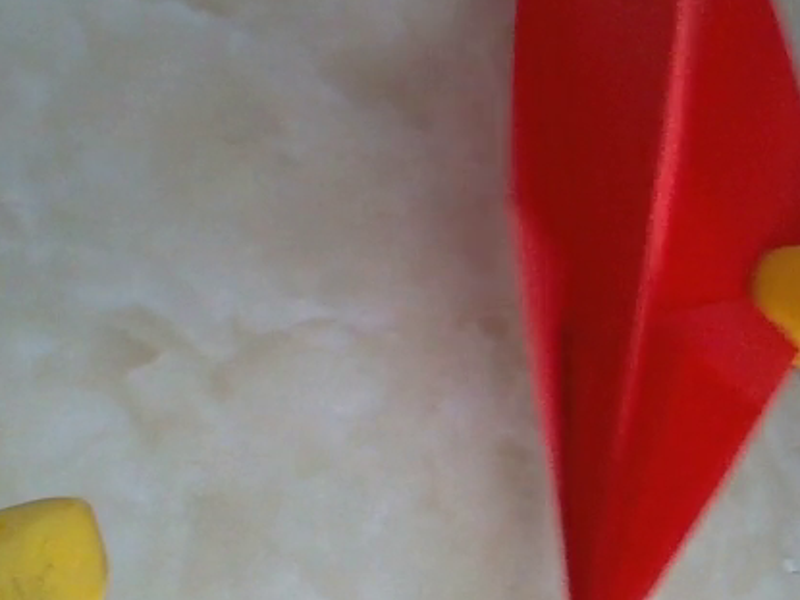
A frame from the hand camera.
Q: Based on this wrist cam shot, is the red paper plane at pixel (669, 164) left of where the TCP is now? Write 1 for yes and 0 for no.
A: 0
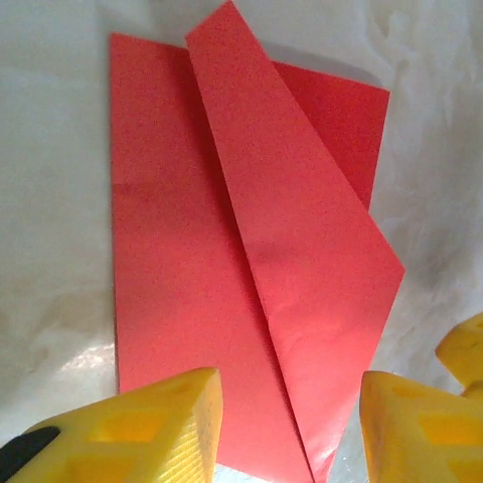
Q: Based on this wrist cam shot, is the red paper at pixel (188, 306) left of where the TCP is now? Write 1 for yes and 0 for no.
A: 1
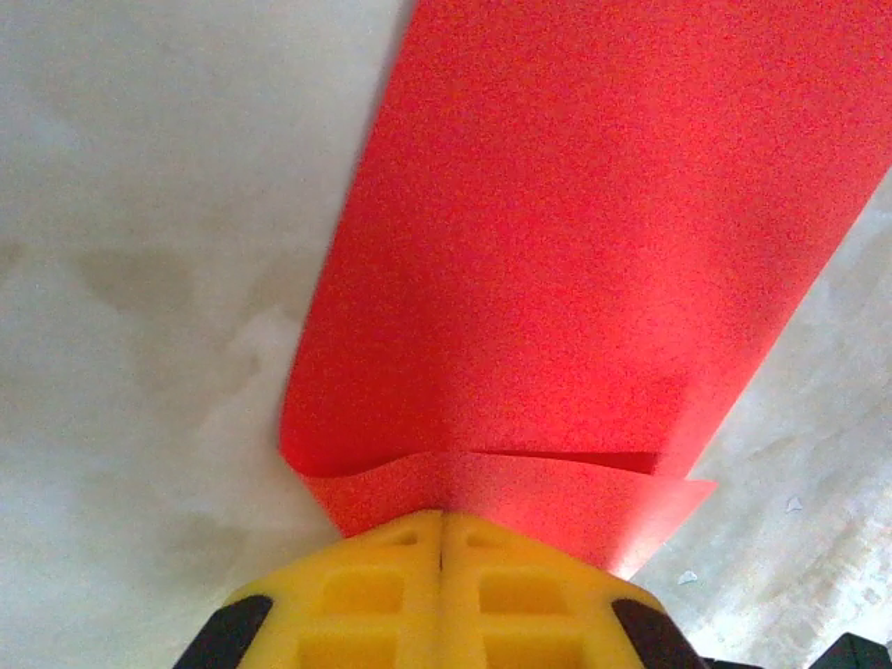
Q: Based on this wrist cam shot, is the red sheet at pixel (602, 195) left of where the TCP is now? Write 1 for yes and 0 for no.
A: 0
